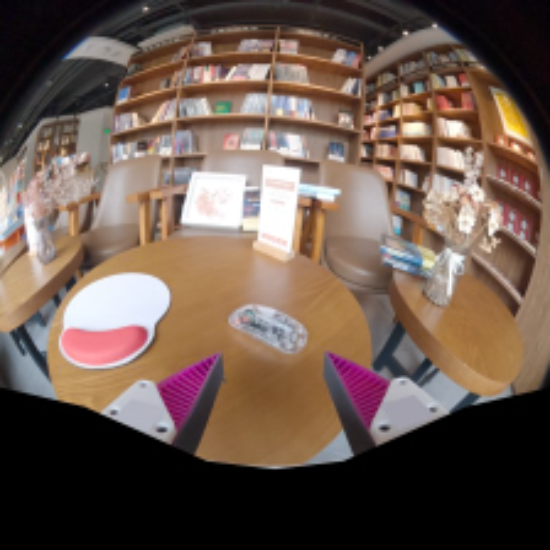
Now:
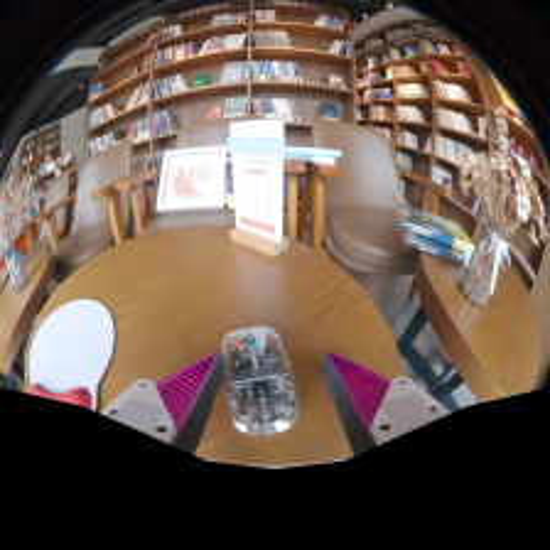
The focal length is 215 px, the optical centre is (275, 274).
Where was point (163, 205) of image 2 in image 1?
[187, 218]
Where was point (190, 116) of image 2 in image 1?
[210, 140]
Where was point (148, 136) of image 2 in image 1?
[170, 153]
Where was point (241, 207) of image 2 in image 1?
[263, 226]
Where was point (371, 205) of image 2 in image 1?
[364, 237]
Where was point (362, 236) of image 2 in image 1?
[351, 260]
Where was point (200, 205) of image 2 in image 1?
[219, 223]
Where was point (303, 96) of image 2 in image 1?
[314, 133]
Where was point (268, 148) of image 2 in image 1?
[288, 185]
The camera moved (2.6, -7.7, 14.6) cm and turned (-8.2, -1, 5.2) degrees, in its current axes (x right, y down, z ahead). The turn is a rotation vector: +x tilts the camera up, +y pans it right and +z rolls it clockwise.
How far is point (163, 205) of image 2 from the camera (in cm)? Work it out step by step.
Match in image 1: (187, 218)
Lens distortion: too large to triangulate
Estimated depth ≈ 79.4 cm
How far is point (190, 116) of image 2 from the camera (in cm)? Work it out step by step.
Match in image 1: (210, 140)
Lens distortion: too large to triangulate
Estimated depth ≈ 151.8 cm
